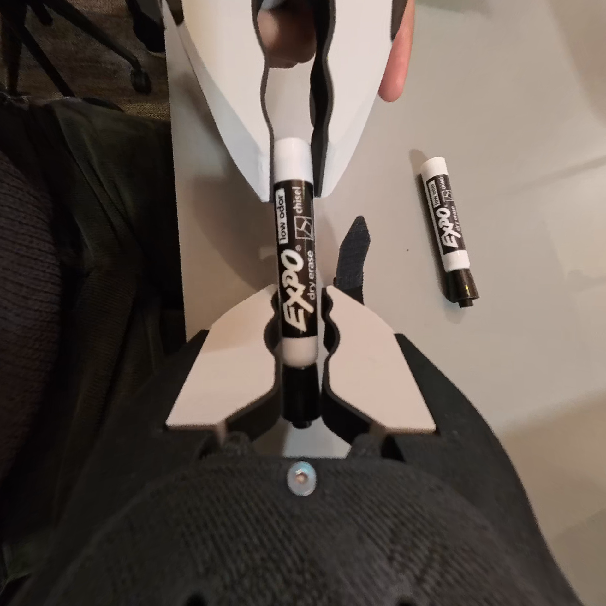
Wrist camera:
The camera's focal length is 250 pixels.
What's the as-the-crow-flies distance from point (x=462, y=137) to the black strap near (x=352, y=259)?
7.6 in
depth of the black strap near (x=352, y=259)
6.1 in
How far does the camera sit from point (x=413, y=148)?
8.8 in
